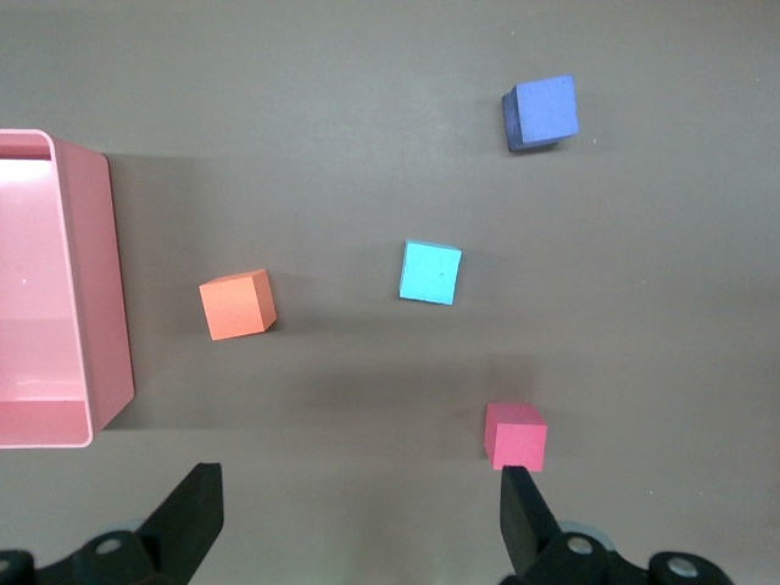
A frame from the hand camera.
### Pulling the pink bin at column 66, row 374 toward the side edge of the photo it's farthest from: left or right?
right

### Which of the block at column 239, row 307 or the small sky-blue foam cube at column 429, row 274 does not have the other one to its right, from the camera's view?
the small sky-blue foam cube

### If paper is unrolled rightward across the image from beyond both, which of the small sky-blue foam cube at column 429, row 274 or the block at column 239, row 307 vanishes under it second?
the small sky-blue foam cube

